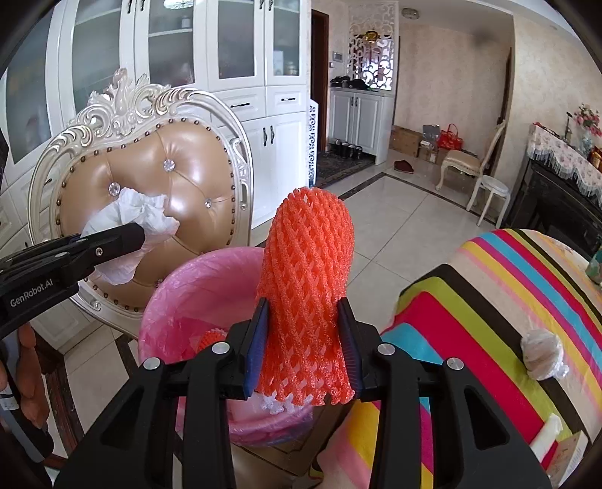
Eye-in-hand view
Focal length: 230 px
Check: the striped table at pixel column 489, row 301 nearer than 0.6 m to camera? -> Yes.
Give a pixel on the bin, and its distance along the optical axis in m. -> column 180, row 293, 0.29 m
